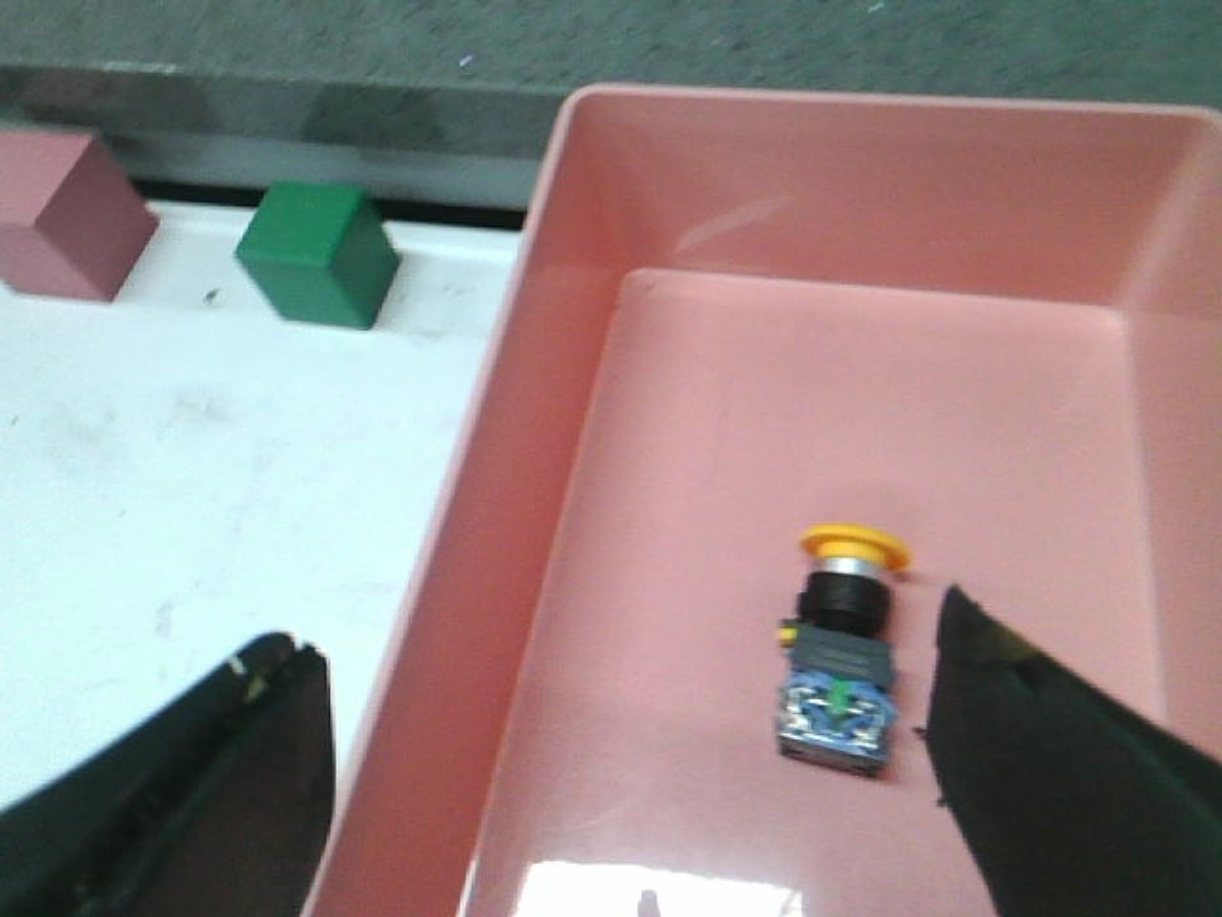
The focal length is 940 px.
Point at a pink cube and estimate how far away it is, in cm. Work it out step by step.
Position in the image: (79, 224)
Edges: (78, 134), (78, 297)
Apparent size = 297 - 134 = 163 px
True size ≈ 7.7 cm
Depth = focal length × true size / apparent size = 940 × 7.7 / 163 = 44.4 cm
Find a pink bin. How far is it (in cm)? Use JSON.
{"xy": [927, 319], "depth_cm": 40.7}
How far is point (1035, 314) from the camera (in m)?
0.40
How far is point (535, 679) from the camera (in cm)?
34.7
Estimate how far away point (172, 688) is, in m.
0.37
